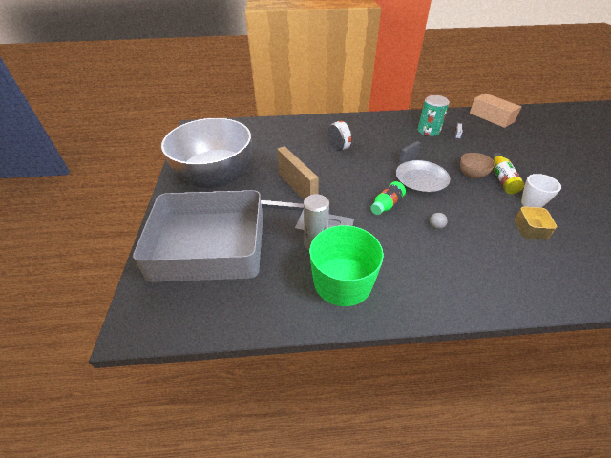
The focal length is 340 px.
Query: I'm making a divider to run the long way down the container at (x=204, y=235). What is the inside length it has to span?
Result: approximately 240 mm
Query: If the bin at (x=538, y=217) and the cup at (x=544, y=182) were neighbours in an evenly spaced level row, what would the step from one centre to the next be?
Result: approximately 96 mm
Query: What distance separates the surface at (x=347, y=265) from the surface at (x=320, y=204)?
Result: approximately 152 mm
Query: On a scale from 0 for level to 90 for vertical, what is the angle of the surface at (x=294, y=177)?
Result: approximately 90°
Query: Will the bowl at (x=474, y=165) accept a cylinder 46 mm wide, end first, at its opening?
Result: yes
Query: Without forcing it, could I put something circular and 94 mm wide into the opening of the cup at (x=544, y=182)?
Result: no
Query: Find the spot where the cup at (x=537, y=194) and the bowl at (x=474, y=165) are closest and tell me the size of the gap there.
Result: approximately 90 mm
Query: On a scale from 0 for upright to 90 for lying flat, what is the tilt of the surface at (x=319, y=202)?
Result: approximately 89°
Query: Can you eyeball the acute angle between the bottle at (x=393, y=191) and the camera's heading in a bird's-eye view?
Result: approximately 42°
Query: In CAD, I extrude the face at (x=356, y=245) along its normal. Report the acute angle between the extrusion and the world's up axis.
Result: approximately 85°
